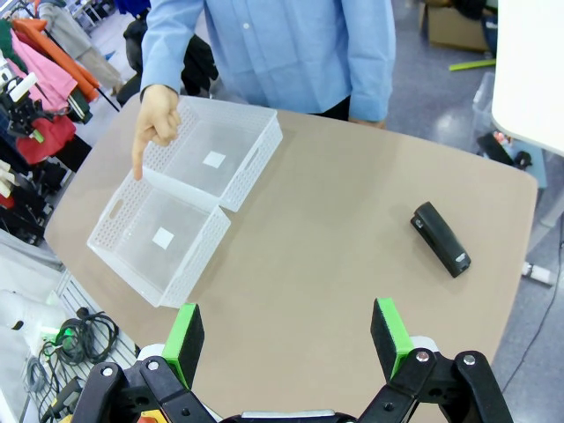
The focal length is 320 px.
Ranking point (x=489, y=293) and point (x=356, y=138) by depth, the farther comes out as point (x=356, y=138).
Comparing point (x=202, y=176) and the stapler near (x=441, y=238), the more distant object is point (x=202, y=176).
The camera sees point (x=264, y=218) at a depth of 0.591 m.
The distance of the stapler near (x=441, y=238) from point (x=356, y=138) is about 0.267 m.
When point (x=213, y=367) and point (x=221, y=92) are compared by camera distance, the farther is point (x=221, y=92).
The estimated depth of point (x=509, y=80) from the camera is 0.543 m.
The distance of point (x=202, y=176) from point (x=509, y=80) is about 0.738 m.
